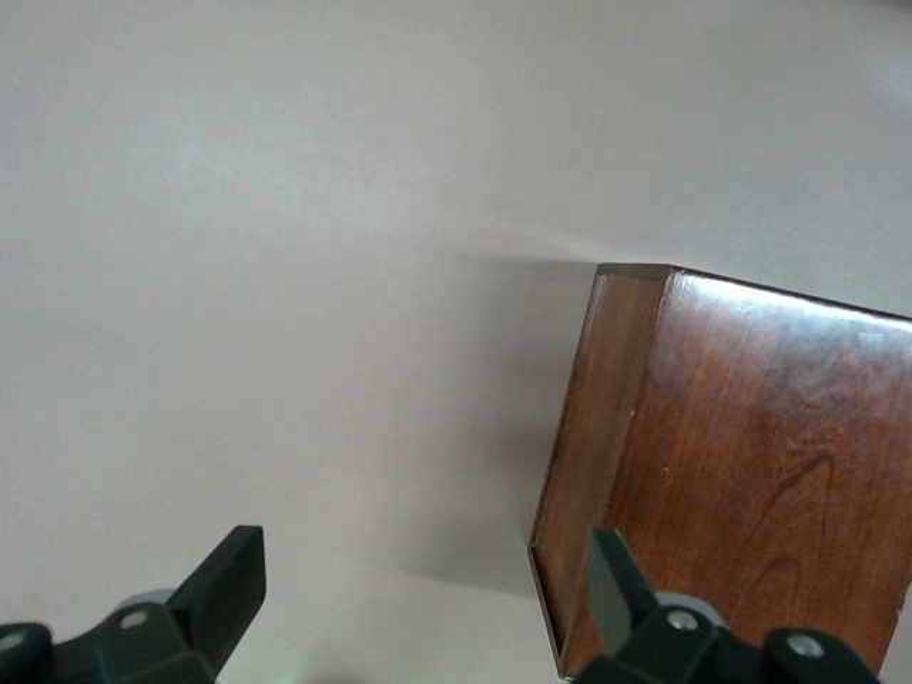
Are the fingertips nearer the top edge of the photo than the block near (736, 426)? No.
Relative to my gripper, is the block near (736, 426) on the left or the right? From the hand's current position, the block near (736, 426) is to the right.
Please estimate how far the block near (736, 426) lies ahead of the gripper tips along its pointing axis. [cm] The approach depth from the fingertips to the block near (736, 426) is about 25.4 cm.
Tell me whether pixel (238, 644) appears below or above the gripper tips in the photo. Pixel (238, 644) appears below the gripper tips in the photo.
